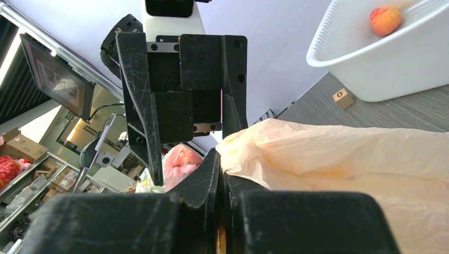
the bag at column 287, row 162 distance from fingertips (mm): 48
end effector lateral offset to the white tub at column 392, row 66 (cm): right by 26.3
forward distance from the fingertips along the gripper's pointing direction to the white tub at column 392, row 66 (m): 0.219
